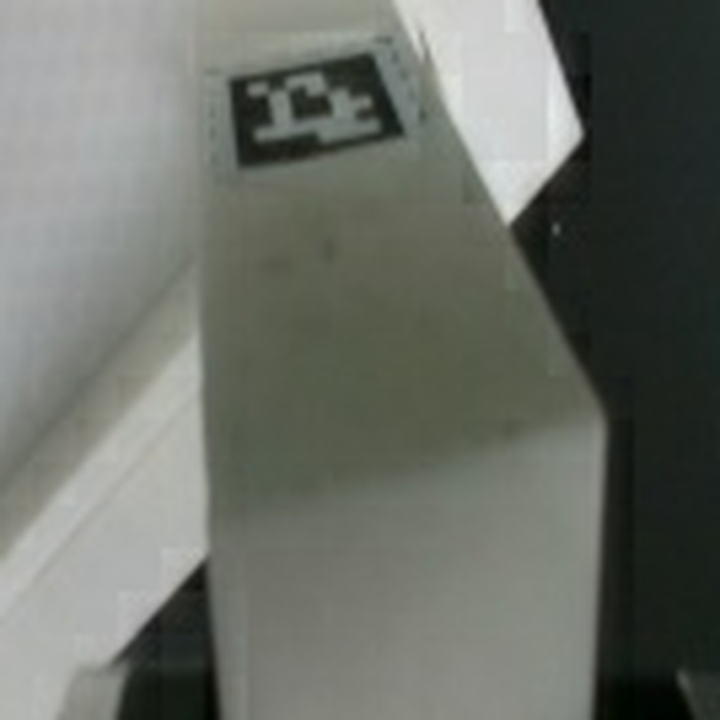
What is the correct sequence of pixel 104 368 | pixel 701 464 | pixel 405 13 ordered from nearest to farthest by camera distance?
pixel 405 13 → pixel 104 368 → pixel 701 464

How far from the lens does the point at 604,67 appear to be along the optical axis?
202 millimetres

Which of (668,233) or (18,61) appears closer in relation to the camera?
(18,61)

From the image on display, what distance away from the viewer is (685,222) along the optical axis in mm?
216

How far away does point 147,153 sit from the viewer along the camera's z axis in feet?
0.644

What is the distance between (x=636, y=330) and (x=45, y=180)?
15.0 cm

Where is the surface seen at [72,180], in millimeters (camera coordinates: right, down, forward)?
(-68, -24, 197)

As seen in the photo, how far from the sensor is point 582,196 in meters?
0.212

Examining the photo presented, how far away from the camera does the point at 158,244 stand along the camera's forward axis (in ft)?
0.666

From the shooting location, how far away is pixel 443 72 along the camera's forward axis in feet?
0.552

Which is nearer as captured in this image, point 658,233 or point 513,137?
point 513,137

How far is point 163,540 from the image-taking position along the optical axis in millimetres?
197

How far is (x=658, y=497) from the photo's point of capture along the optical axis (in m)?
0.240

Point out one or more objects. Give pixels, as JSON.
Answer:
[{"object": "black-and-white square tag", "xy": [314, 104]}, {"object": "leg block", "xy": [378, 389]}]

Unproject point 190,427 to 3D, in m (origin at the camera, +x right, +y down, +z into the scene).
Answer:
(-0.038, 0.008, 0.189)

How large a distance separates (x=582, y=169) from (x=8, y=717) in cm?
16.0

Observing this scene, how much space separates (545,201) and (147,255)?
0.098 meters
